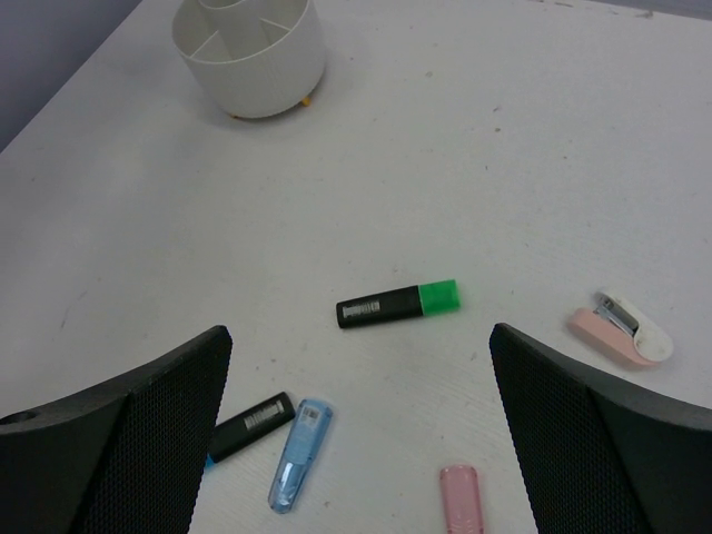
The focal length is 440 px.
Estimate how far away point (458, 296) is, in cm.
37.7
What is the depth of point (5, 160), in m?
0.550
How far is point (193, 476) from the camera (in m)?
0.118
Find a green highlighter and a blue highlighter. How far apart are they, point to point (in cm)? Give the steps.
Green highlighter: pixel (428, 299), depth ≈ 36.4 cm
Blue highlighter: pixel (313, 419), depth ≈ 34.4 cm
Gap in the image plane ≈ 13.2 cm
Depth gap = 36.4 − 34.4 = 2.0 cm
Total distance = √(gap in the image plane² + depth gap²) = √(13.2² + 2.0²) = 13.4 cm
